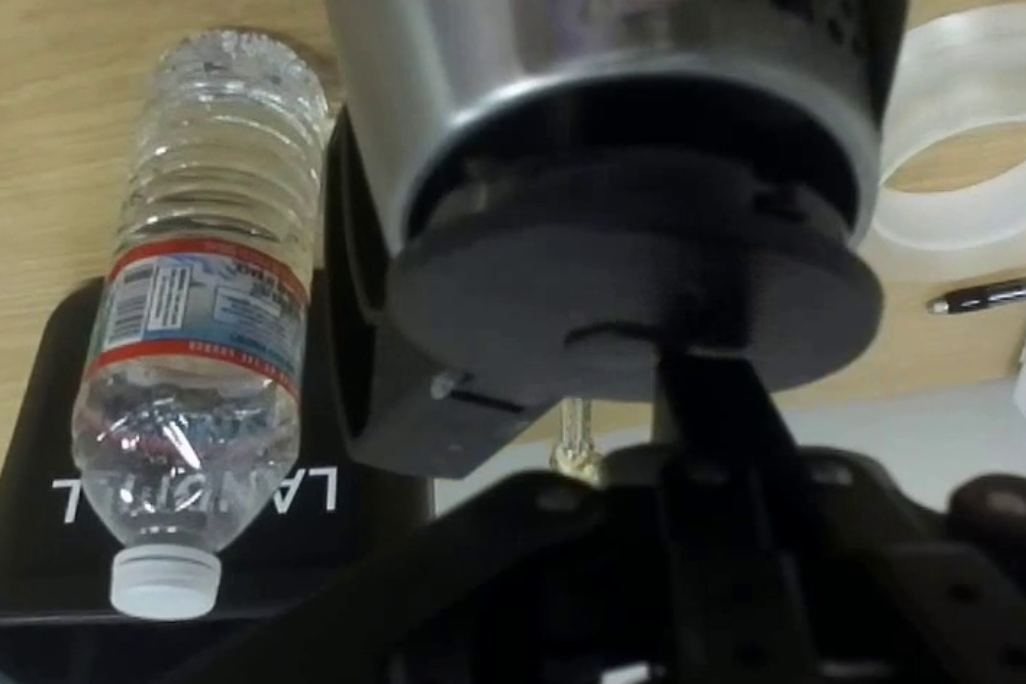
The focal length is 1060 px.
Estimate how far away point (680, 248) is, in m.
0.15
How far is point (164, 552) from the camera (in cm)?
29.2
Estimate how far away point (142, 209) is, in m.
0.34
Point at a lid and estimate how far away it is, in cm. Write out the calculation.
Pixel: (165, 574)
Endpoints: (110, 581), (219, 581)
Apparent span = 219 - 110 = 109 px
True span ≈ 2.9 cm
Distance = focal length * true span / apparent span = 1060 * 2.9 / 109 = 28.2 cm
